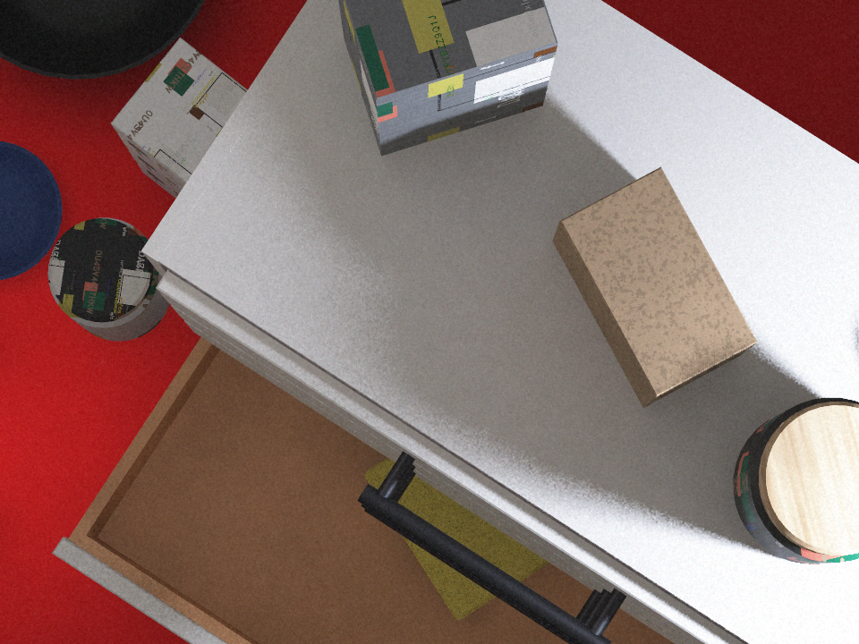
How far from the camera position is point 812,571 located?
1.46 m

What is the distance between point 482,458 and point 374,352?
7.9cm

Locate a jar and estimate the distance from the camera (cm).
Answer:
(106,280), 180.8 cm

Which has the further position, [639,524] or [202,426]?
[202,426]

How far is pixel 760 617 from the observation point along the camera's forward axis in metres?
1.46

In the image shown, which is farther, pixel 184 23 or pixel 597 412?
pixel 184 23

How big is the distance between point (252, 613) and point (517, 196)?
0.44 m

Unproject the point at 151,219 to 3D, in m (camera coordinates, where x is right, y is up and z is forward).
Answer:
(-0.190, 0.070, 1.935)

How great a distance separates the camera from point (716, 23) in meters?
1.95

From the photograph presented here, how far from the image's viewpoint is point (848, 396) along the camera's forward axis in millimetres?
1471

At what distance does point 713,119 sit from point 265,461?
0.46 m

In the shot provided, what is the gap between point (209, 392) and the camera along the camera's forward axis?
1822mm

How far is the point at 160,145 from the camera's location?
1732 millimetres

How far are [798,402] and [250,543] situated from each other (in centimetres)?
47.0

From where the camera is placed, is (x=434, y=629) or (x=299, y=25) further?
(x=434, y=629)

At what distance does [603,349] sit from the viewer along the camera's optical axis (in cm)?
147.3

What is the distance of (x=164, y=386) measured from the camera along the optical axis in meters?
1.92

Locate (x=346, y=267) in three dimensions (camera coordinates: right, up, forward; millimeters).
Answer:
(-43, 28, 1477)
